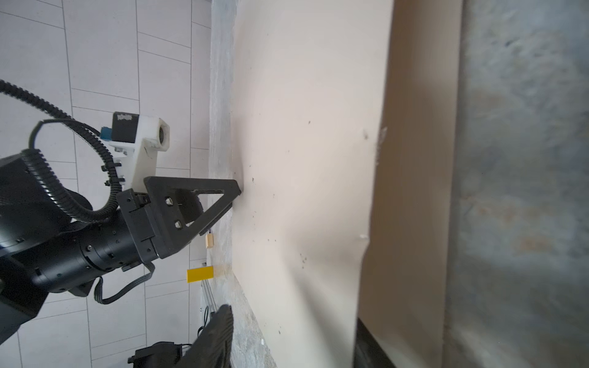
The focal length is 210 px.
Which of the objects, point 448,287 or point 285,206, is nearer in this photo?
point 448,287

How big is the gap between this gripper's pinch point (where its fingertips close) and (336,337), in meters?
0.030

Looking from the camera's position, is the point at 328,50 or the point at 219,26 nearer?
the point at 328,50

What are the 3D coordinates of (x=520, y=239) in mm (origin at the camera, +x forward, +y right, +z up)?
(63, 72, -14)

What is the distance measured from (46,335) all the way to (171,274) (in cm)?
31.1

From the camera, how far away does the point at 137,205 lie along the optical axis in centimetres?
20.5

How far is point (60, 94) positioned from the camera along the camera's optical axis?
473 mm

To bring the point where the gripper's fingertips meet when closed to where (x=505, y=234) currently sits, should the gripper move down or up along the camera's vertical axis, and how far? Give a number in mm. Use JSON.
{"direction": "up", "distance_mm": 38}

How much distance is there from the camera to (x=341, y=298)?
0.326 feet

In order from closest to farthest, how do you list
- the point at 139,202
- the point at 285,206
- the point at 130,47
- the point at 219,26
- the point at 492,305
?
the point at 492,305, the point at 285,206, the point at 139,202, the point at 219,26, the point at 130,47

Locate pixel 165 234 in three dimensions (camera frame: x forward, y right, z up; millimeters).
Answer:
(200, -118, -39)

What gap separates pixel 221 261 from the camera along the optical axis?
452mm

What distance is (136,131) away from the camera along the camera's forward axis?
244 mm

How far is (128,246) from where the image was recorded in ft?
0.717

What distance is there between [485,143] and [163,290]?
0.801 metres

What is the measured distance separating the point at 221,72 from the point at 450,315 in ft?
1.598

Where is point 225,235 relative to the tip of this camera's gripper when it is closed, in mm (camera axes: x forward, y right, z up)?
(321, -123, -31)

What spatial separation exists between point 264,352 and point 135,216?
19.7 centimetres

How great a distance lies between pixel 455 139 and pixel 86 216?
0.288 metres

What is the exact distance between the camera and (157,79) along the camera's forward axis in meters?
0.548

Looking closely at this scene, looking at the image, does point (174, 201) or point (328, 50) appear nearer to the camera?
point (328, 50)

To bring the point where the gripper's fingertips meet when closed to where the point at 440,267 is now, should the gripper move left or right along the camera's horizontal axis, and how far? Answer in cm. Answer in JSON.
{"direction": "right", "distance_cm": 6.3}

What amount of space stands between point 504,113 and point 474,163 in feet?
0.053

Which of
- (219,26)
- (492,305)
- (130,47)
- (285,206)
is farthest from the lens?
(130,47)

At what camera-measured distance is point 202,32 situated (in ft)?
1.876

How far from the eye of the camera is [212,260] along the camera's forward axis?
1.802ft

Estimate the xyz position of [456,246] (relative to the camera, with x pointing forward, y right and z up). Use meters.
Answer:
(0.078, 0.064, -0.019)
